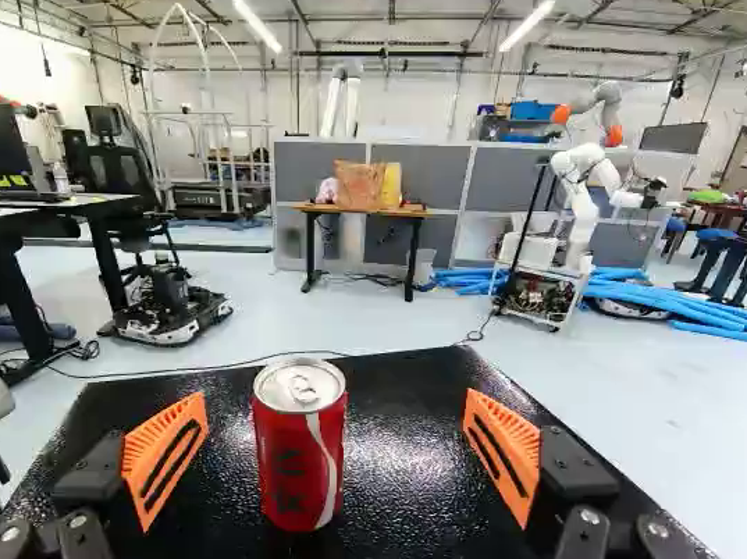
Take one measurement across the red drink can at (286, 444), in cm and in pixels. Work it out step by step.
Real size ≈ 5.1 cm
Edges: (256, 444), (342, 444)
Size in pixels = 342 - 256 = 86 px
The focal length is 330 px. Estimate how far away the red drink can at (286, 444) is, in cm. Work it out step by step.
Distance from the camera = focal length × real size / size in pixels = 330 × 5.1 / 86 = 19.6 cm
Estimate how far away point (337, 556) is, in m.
0.21
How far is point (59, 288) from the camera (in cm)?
272.9
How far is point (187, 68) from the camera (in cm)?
643.5
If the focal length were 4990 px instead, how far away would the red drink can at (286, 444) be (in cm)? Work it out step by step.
Distance from the camera = focal length × real size / size in pixels = 4990 × 5.1 / 86 = 295.9 cm
